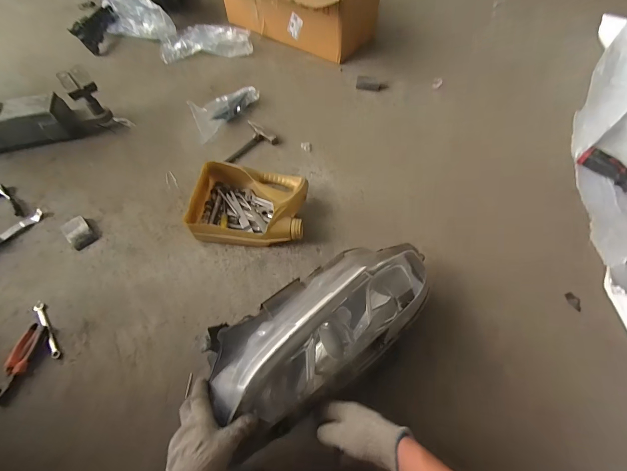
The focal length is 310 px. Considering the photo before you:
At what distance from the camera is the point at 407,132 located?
3.312ft

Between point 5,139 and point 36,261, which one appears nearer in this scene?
point 36,261

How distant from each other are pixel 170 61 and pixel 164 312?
3.576ft

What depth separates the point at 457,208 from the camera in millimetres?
871

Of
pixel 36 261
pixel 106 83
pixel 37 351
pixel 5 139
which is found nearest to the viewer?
pixel 37 351

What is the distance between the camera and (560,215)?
84.1cm

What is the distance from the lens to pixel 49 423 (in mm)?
626

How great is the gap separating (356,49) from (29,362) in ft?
4.626

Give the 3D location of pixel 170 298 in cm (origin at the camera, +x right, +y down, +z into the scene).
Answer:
(-34.4, 15.1, 75.7)

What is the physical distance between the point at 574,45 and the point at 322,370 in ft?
5.919

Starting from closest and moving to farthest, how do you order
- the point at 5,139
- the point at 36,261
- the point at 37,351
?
the point at 37,351 → the point at 36,261 → the point at 5,139

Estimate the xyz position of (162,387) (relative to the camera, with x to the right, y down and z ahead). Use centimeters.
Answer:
(-31.3, 31.4, 65.2)

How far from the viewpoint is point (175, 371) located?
66.6 cm

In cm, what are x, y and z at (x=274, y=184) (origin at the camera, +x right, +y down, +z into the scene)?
(-10.7, -13.9, 86.4)

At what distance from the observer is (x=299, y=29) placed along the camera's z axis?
1.242m

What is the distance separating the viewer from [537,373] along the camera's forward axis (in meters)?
0.670

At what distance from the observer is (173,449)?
16.62 inches

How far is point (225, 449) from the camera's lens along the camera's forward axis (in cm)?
42.0

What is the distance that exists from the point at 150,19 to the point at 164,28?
87mm

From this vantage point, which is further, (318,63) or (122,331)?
(318,63)

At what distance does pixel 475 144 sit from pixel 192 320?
3.073 feet

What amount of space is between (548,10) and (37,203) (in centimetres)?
221.2

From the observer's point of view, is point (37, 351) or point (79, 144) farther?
point (79, 144)
